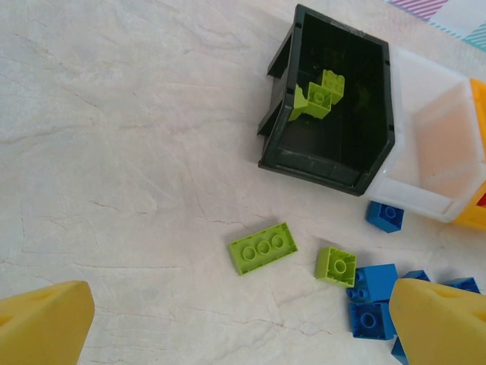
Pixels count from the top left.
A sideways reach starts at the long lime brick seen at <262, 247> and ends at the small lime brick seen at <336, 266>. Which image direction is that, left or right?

Right.

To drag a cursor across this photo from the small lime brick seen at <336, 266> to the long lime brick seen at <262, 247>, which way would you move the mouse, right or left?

Left.

